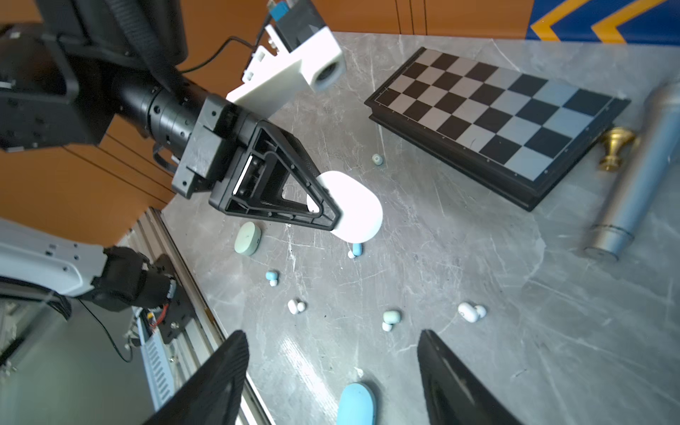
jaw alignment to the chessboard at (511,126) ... Right: 0.249 m, up: 0.032 m
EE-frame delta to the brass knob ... Right: 0.339 m, up: 0.023 m, forward: 0.219 m
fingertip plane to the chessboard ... 0.272 m
